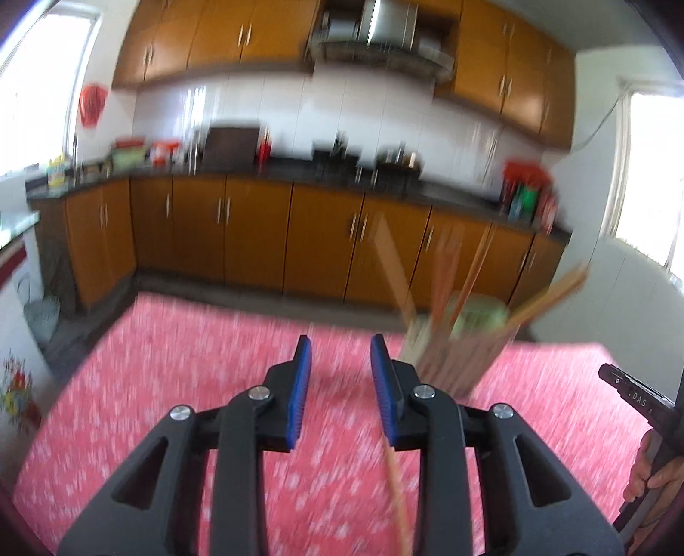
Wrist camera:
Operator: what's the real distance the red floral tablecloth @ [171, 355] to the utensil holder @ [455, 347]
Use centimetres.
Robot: 38.4
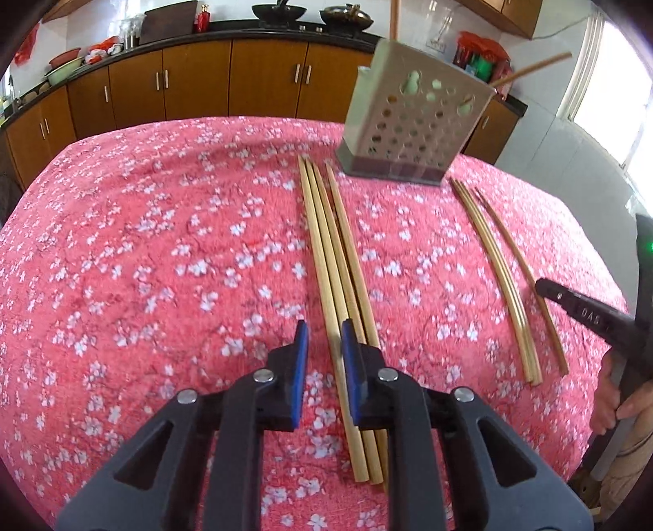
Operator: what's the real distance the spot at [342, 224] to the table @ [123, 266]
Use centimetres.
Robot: 16.5
